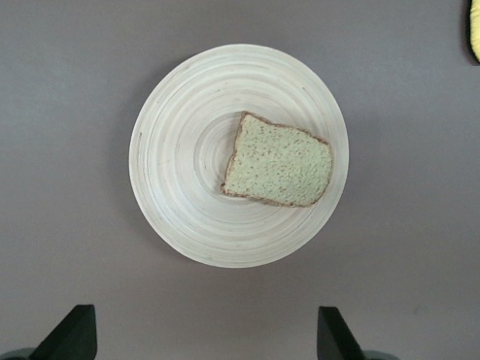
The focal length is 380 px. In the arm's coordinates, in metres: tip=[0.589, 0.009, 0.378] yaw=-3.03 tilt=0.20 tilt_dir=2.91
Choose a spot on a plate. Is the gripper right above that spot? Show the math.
Plate: at (187, 121)
Going straight down, the gripper lands at: (173, 193)
Gap right in the image ≈ 0.023 m
Gap up in the image ≈ 0.096 m
Image right, in the arm's axes = (cos(yaw), sin(yaw)) = (cos(-3.03), sin(-3.03)) = (-0.994, -0.111)
Image up, in the arm's axes = (-sin(yaw), cos(yaw)) = (0.111, -0.994)
Move = gap right * image right + gap up * image up = 0.023 * (-0.994, -0.111) + 0.096 * (0.111, -0.994) = (-0.012, -0.098) m
New position = tip + move = (0.589, 0.009) + (-0.012, -0.098) = (0.577, -0.089) m
Length of the move = sqrt((-0.012)^2 + (-0.098)^2) = 0.099 m
Lined up (within 0.02 m)? 0.099 >= 0.02, so no
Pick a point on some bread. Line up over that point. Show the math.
Bread: at (280, 165)
Going straight down, the gripper lands at: (173, 193)
Gap right in the image ≈ 0.148 m
Gap up in the image ≈ 0.034 m
Image right, in the arm's axes = (cos(yaw), sin(yaw)) = (cos(-3.03), sin(-3.03)) = (-0.994, -0.111)
Image up, in the arm's axes = (-sin(yaw), cos(yaw)) = (0.111, -0.994)
Move = gap right * image right + gap up * image up = 0.148 * (-0.994, -0.111) + 0.034 * (0.111, -0.994) = (-0.143, -0.050) m
New position = tip + move = (0.589, 0.009) + (-0.143, -0.050) = (0.446, -0.041) m
Length of the move = sqrt((-0.143)^2 + (-0.050)^2) = 0.151 m
Lined up before moving (within 0.02 m)? 0.151 >= 0.02, so no
